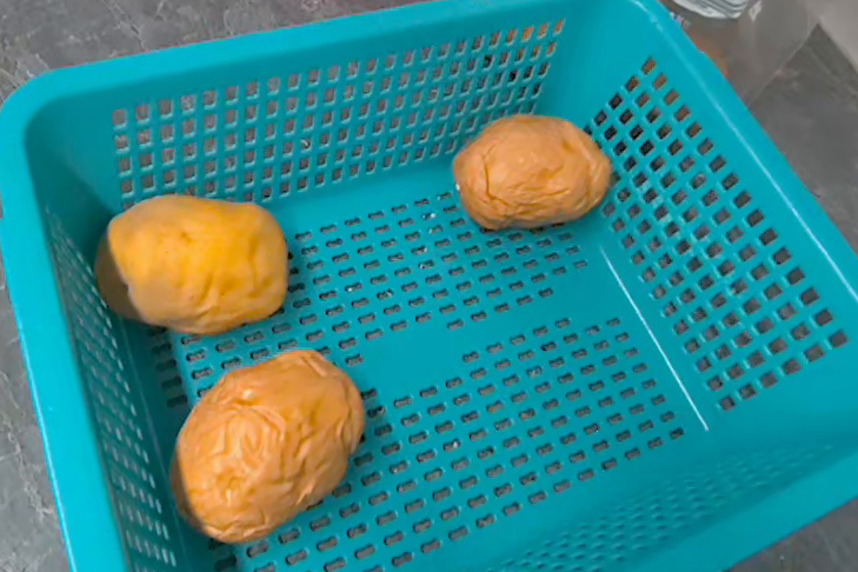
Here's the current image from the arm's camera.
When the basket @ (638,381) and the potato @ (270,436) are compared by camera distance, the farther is the basket.
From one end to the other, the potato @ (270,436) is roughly 9 cm.
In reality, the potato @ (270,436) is 6 cm wide.
